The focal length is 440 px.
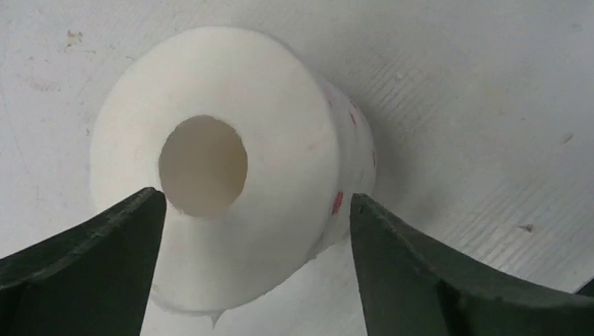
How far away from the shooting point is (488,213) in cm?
24.5

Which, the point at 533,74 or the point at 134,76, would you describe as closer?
the point at 134,76

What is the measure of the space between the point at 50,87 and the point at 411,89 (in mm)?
272

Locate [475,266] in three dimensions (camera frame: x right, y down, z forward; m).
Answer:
(0.035, 0.019, 0.089)

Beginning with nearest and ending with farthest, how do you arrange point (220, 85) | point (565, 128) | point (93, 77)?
point (220, 85), point (565, 128), point (93, 77)

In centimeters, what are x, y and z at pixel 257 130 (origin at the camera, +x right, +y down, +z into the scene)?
(-1.5, -1.4, 16.0)

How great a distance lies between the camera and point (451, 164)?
0.820ft

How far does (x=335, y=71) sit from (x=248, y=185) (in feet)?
0.426

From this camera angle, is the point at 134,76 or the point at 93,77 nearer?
the point at 134,76

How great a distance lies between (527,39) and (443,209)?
101mm

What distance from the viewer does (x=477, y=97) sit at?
245 mm

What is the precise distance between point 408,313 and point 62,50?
337mm

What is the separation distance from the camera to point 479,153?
24.5 cm

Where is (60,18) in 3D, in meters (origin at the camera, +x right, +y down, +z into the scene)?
(-0.185, -0.117, 0.327)

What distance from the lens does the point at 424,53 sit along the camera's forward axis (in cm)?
25.2

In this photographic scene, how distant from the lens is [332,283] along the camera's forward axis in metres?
0.272

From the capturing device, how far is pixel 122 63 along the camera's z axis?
31.1cm

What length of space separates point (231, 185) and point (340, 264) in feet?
0.414

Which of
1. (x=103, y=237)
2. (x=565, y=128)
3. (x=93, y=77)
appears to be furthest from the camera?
(x=93, y=77)

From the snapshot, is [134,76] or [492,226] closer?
[134,76]

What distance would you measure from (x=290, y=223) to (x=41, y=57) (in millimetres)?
289

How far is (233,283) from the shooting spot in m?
0.164

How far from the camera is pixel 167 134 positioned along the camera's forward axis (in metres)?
0.172
